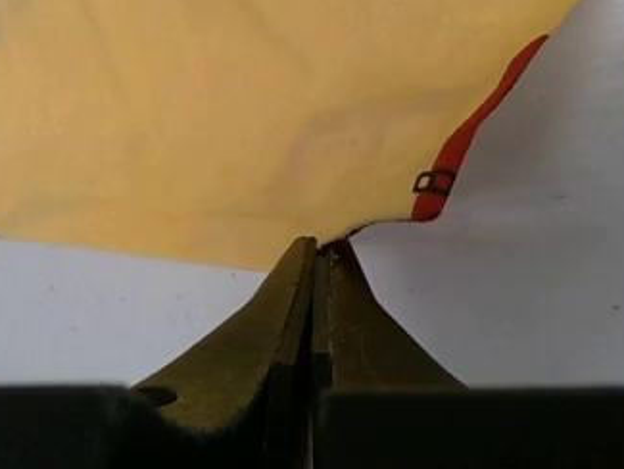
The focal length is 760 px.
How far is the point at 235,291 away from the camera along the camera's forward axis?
220mm

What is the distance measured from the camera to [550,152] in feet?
0.54

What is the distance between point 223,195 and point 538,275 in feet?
0.28

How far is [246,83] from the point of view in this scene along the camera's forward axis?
0.19m

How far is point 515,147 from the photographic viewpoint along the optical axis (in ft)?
0.55

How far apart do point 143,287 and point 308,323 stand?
0.463 ft

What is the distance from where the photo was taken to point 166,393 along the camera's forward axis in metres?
0.08

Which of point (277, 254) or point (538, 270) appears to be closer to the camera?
point (538, 270)

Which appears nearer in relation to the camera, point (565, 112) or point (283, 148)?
point (565, 112)

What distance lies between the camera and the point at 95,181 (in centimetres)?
22.7

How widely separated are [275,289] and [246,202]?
0.306 feet

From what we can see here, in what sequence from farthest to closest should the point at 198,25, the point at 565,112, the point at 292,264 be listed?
the point at 198,25
the point at 565,112
the point at 292,264

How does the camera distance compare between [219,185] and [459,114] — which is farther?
[219,185]

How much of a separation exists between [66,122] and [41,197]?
0.097ft

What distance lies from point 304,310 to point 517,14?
0.09 metres

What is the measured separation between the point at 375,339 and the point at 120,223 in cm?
15.1

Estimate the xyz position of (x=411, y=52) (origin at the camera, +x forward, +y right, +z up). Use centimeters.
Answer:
(16.7, 2.3, 4.1)

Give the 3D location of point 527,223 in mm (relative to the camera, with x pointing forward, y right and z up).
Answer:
(173, 49, 2)

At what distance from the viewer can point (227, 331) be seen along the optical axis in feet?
0.32

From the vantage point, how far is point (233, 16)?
0.18 meters

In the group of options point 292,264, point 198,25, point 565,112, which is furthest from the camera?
point 198,25

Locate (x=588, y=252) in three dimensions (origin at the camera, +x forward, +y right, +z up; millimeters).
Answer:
(169, 62, -4)

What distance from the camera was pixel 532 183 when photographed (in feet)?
0.55
